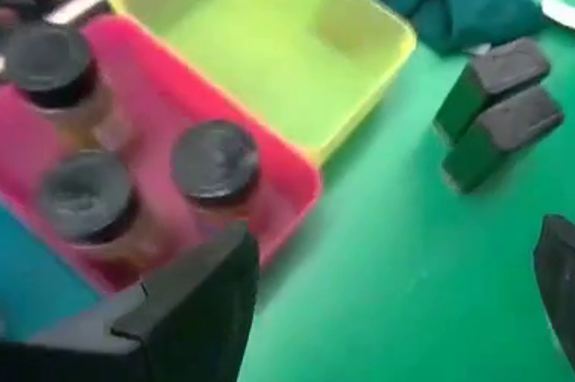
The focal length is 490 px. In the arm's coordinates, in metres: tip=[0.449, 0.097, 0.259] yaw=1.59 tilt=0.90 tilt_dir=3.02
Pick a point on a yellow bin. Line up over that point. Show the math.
Yellow bin: at (264, 25)
Where the gripper would land: (303, 376)
Error right in the image ≈ -0.048 m
Error up in the image ≈ 0.267 m
Image right, in the arm's axes = (cos(yaw), sin(yaw)) = (cos(1.59), sin(1.59)) = (-0.019, 1.000)
Image up, in the arm's axes = (-sin(yaw), cos(yaw)) = (-1.000, -0.019)
Move = error right × image right + error up × image up = -0.048 × (-0.019, 1.000) + 0.267 × (-1.000, -0.019) = (-0.266, -0.053) m
Target = tip + move = (0.449, 0.097) + (-0.266, -0.053) = (0.183, 0.044) m
Length of the move = √((-0.266)² + (-0.053)²) = 0.271 m
Lined up before moving (within 0.02 m)? 0.271 ≥ 0.02, so no
